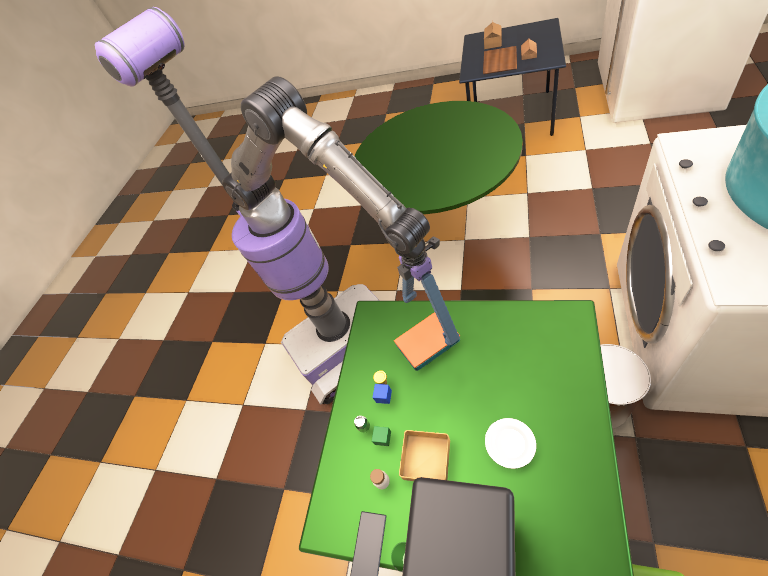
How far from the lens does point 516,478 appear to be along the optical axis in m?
1.206

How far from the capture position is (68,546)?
216.8 centimetres

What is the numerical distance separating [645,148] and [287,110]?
2.759 metres

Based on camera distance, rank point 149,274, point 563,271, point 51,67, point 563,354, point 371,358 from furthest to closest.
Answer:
point 51,67, point 149,274, point 563,271, point 371,358, point 563,354

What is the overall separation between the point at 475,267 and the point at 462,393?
4.303ft

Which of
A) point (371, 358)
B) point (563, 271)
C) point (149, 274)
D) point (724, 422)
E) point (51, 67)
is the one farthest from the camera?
point (51, 67)

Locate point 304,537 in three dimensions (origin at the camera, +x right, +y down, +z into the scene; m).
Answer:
(-0.239, 0.749, 1.253)

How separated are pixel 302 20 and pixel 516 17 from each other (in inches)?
74.79

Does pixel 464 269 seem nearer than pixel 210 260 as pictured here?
Yes

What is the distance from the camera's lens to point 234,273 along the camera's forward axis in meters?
3.086

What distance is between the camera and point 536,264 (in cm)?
247.8

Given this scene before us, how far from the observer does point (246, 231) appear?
5.455ft

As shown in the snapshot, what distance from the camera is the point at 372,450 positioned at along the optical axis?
4.446 feet

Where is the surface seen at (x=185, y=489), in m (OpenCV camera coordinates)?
(-1.044, 1.059, 2.193)

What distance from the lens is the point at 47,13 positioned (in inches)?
141.20

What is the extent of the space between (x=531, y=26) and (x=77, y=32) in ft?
13.117

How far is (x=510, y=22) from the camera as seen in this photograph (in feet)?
11.702

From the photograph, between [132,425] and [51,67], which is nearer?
[132,425]

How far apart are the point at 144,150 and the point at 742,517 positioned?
215.20 inches

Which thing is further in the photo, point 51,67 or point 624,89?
point 51,67

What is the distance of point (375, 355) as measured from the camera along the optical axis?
1560 mm

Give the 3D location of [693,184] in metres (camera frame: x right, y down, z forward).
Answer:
(1.110, -0.371, 1.496)

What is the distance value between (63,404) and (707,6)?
462.9 cm
